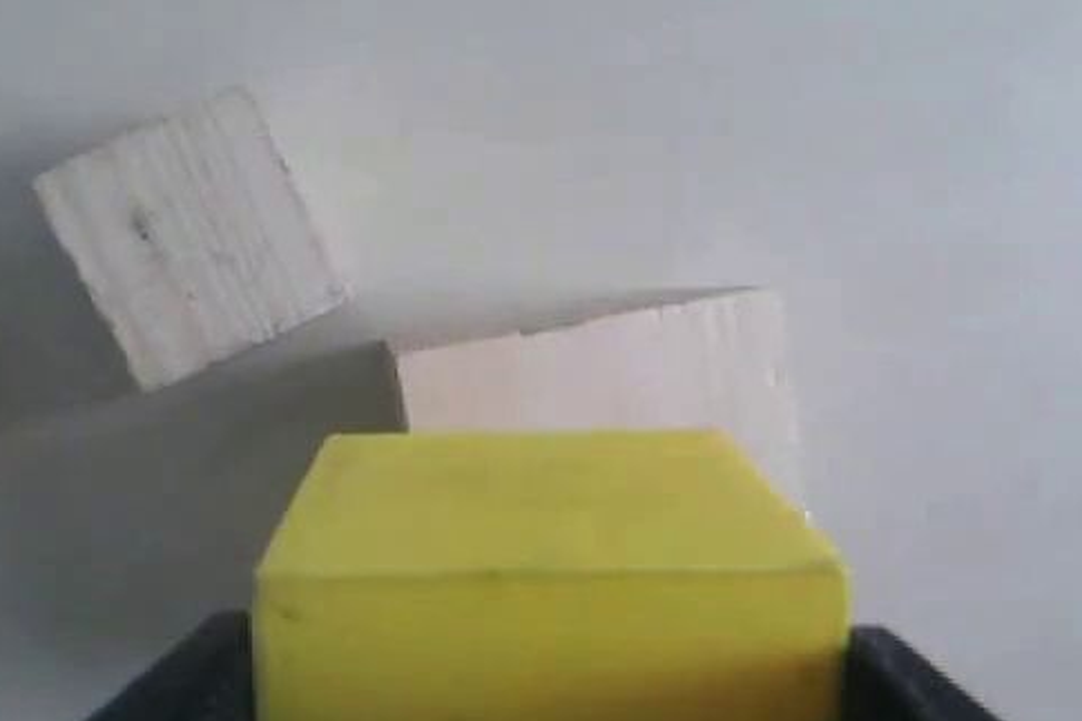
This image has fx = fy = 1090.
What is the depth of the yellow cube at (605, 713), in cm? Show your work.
True span ≈ 5.6 cm
Endpoints: (259, 713), (835, 713)
Span in pixels = 835 - 259 = 576 px
Depth = focal length × true span / span in pixels = 1090 × 5.6 / 576 = 10.6 cm
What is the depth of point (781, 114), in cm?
30.0
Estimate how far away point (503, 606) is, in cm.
10.9
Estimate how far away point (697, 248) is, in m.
0.300
